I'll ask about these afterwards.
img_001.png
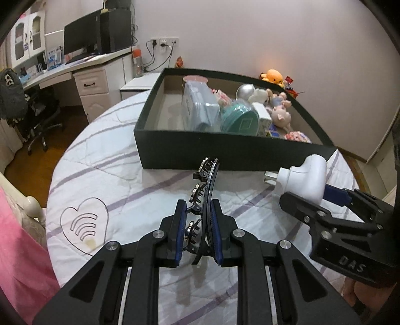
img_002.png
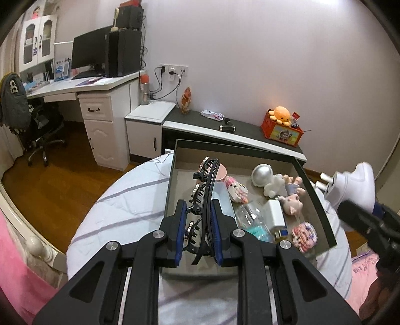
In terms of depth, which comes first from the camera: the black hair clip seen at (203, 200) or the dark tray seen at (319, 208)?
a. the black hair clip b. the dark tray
a.
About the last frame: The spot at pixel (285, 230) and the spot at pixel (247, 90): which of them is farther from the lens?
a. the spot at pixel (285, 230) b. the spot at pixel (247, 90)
b.
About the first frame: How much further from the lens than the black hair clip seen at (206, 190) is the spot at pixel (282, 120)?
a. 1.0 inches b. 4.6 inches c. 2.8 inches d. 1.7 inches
b.
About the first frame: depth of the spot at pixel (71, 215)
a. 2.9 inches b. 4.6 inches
b.
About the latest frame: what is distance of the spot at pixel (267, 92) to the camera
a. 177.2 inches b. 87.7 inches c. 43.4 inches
c.
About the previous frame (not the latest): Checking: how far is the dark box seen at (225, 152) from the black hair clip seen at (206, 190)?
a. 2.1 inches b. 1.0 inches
a.
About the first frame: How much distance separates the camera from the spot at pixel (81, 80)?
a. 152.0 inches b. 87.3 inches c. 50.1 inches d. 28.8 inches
d.
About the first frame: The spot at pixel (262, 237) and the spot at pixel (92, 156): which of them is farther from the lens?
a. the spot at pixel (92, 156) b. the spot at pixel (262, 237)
a.
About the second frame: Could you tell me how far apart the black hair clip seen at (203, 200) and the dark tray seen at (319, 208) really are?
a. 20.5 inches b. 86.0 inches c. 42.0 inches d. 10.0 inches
d.
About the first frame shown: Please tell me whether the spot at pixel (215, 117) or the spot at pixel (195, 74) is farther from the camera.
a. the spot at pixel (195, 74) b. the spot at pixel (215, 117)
a.
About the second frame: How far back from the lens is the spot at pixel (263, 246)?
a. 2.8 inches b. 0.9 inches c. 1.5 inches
a.
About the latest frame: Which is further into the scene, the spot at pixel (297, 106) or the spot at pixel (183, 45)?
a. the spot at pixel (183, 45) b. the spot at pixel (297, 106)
b.
